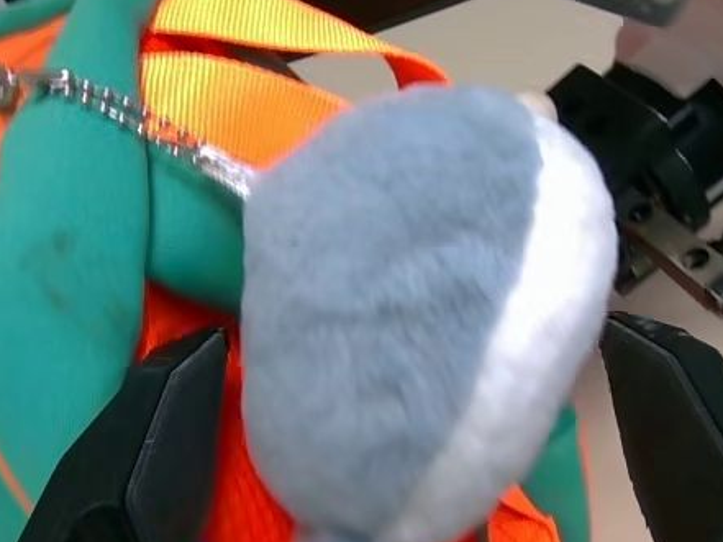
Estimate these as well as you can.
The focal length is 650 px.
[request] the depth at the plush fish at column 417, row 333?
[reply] 0.094 meters
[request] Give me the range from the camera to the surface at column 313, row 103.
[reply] 0.152 meters
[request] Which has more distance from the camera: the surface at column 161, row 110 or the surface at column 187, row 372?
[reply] the surface at column 161, row 110
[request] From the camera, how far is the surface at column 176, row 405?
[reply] 0.094 meters
